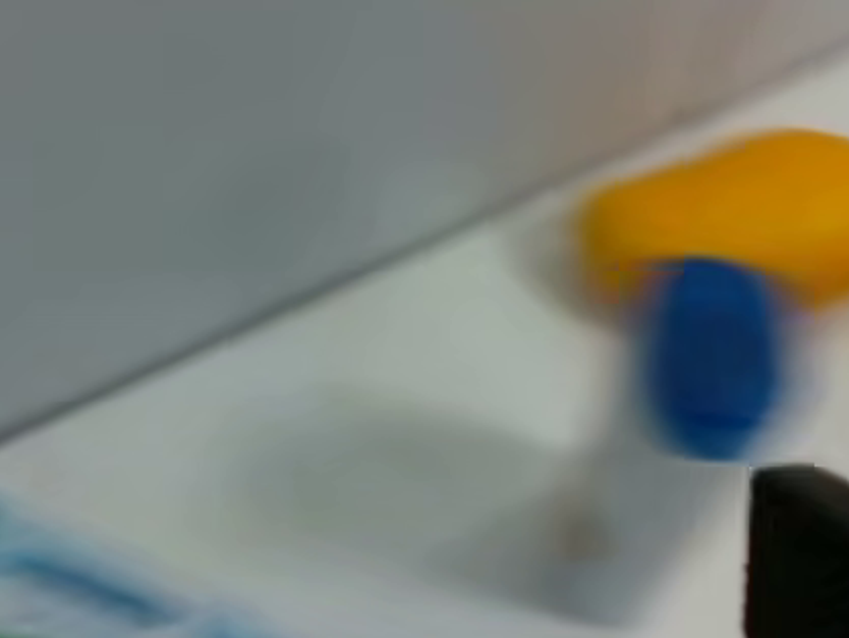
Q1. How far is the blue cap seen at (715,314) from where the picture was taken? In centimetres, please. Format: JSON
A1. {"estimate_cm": 30.6}

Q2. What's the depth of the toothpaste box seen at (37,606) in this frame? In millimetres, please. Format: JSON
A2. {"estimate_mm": 376}

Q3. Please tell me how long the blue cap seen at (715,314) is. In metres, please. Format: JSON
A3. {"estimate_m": 0.051}

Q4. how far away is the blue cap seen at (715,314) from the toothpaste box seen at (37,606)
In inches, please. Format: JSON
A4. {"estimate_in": 8.4}

